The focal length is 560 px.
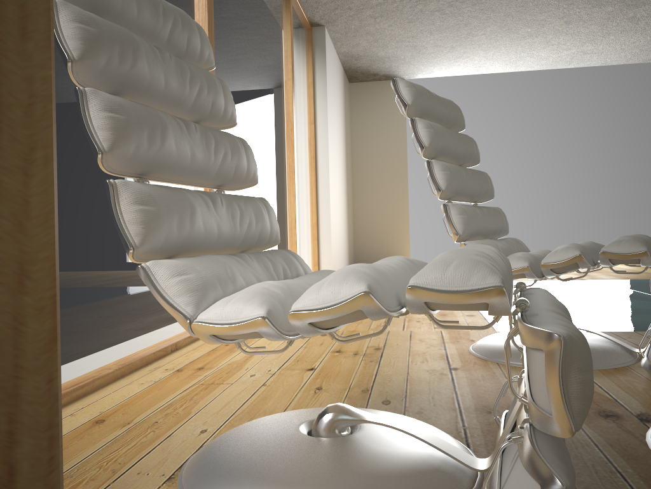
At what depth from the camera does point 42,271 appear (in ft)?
1.20

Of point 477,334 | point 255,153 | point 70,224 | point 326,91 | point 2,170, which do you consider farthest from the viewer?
point 326,91

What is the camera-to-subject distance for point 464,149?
2.17 metres

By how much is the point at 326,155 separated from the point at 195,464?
459 centimetres

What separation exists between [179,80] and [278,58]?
3.08 m

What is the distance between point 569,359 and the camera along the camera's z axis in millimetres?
666

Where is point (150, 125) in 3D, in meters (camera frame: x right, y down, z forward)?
(-0.30, -0.17, 0.96)

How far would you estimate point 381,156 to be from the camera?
7.47 metres

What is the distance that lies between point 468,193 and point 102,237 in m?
1.27

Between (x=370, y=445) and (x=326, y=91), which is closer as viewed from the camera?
(x=370, y=445)

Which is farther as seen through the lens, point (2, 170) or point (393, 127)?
point (393, 127)

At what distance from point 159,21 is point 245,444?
2.85 ft

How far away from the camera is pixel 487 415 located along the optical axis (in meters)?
1.29

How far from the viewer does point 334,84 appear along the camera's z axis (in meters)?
5.98

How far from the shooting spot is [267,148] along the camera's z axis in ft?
12.2

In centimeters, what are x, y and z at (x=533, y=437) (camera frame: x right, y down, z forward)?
(28, 28, 76)

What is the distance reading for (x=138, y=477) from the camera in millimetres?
1007

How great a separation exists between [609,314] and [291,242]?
233 centimetres

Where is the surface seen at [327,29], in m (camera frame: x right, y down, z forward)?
(0.02, -1.95, 5.56)

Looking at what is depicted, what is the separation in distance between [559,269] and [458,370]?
17.0 inches

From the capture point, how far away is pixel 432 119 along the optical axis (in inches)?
84.3

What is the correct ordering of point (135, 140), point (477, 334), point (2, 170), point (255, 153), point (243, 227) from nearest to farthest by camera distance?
point (2, 170)
point (135, 140)
point (243, 227)
point (477, 334)
point (255, 153)

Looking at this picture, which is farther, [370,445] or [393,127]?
[393,127]
